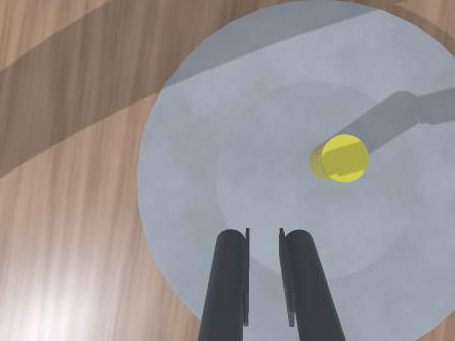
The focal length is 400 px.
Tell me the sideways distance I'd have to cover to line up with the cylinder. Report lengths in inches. 1.5 inches right
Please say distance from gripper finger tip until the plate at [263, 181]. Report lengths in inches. 4.7 inches
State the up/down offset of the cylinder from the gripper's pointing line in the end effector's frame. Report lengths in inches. 0.6 inches up
